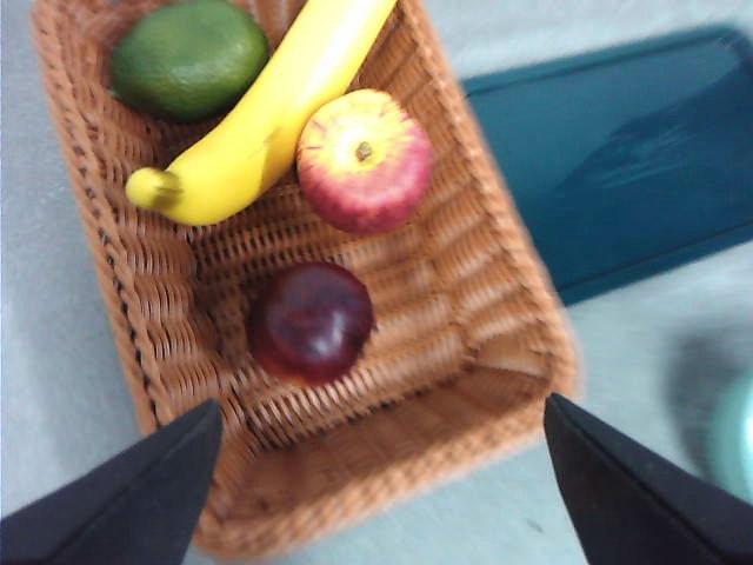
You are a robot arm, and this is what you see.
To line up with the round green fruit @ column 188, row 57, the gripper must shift left.
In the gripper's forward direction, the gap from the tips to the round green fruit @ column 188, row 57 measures 7.3 in.
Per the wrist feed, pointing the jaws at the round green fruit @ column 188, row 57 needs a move up.
